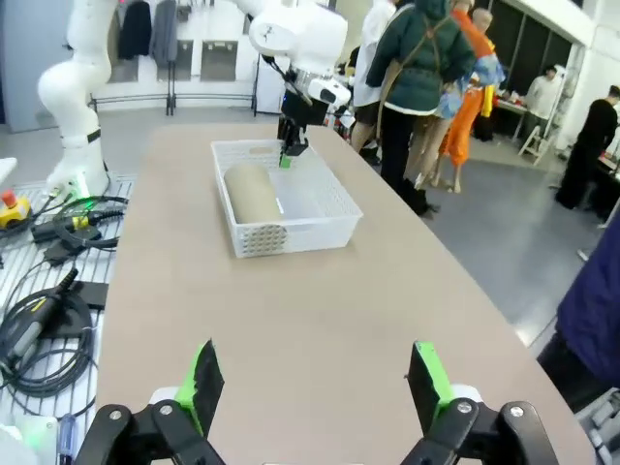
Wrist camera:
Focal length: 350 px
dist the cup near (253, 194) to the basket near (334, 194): 0.5 feet
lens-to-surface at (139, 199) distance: 2.1 feet
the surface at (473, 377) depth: 1.4 feet
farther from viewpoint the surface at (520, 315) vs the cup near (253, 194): The surface at (520, 315)
